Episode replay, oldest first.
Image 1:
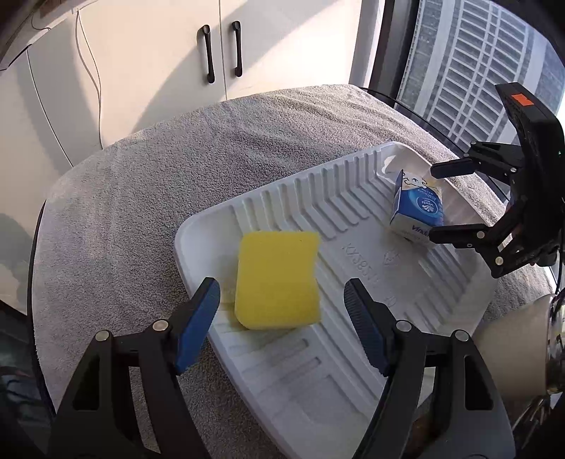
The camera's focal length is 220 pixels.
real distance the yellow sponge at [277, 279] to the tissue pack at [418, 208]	0.142 m
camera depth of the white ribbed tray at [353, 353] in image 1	0.127 m
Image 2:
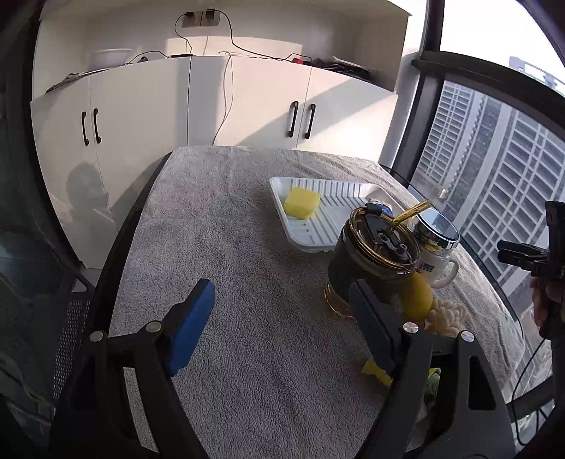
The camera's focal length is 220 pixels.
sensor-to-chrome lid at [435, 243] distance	0.200 m
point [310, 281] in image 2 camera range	0.278 m
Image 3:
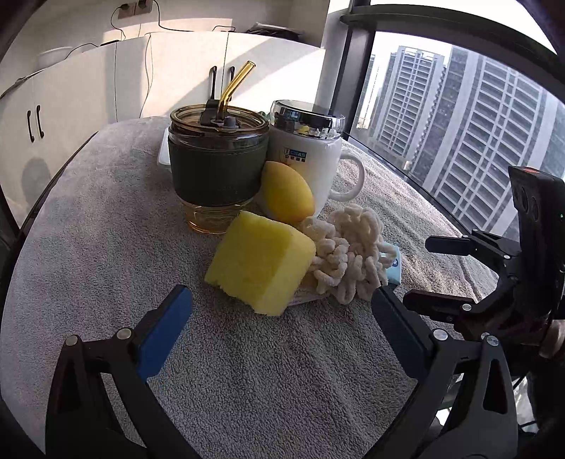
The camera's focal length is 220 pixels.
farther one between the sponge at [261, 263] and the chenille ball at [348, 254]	the chenille ball
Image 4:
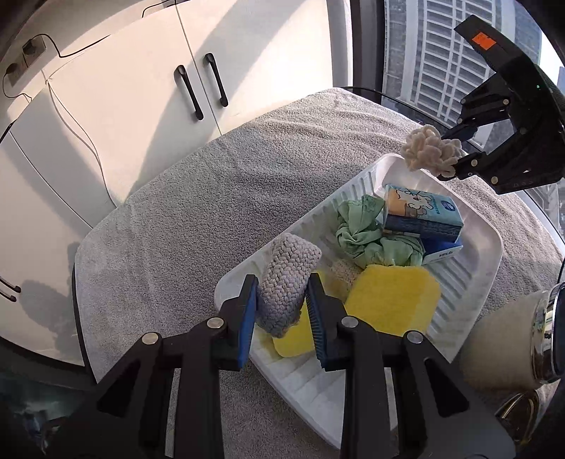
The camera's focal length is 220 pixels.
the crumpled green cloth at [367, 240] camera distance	0.172 m
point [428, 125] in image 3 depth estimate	0.682 m
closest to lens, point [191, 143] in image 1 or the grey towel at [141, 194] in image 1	the grey towel at [141, 194] in image 1
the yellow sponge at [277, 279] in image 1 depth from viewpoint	0.132 m
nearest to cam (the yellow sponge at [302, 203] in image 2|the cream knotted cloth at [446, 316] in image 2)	the cream knotted cloth
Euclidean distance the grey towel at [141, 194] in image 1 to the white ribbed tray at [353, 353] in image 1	0.254 m
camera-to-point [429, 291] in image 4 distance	0.108 m
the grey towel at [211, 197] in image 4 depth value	0.290 m
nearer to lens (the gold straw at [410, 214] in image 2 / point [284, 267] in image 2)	the gold straw at [410, 214] in image 2
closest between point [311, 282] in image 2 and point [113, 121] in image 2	point [311, 282] in image 2
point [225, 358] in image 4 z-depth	0.061 m
